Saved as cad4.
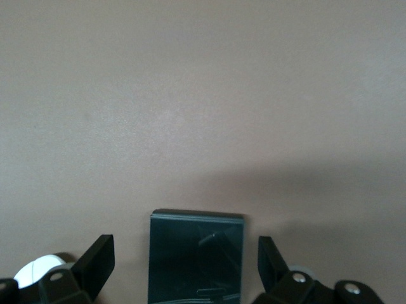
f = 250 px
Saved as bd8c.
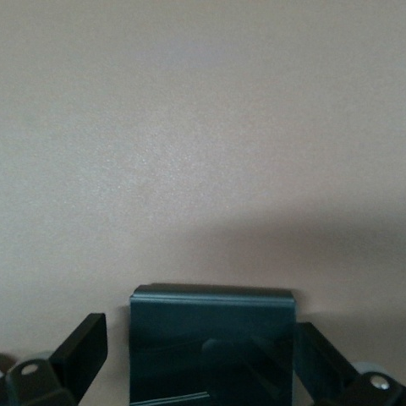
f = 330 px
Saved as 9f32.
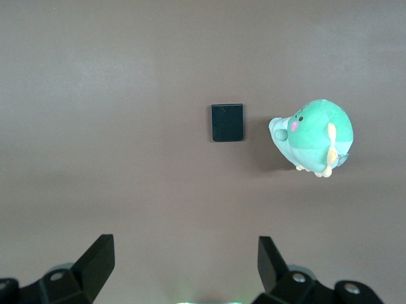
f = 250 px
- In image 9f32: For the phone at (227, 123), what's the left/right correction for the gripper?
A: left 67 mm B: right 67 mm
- B: right 67 mm
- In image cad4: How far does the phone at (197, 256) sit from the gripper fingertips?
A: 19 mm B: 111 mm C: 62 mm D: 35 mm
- D: 35 mm
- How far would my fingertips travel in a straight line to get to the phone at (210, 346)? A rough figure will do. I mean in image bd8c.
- 23 mm
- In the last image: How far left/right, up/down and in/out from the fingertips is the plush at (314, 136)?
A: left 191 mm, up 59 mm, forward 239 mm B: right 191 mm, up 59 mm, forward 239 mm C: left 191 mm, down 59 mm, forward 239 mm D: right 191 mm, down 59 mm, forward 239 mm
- B: right 191 mm, up 59 mm, forward 239 mm
